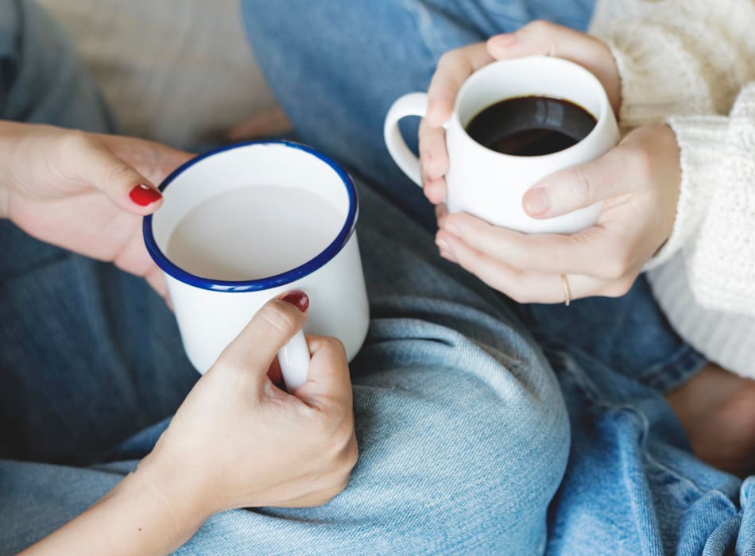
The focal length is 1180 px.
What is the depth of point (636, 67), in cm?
64.9
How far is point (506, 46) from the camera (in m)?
0.606
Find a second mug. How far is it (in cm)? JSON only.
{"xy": [509, 171], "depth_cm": 53.3}
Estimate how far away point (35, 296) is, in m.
0.684
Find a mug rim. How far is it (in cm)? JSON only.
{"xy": [272, 279], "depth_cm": 50.3}
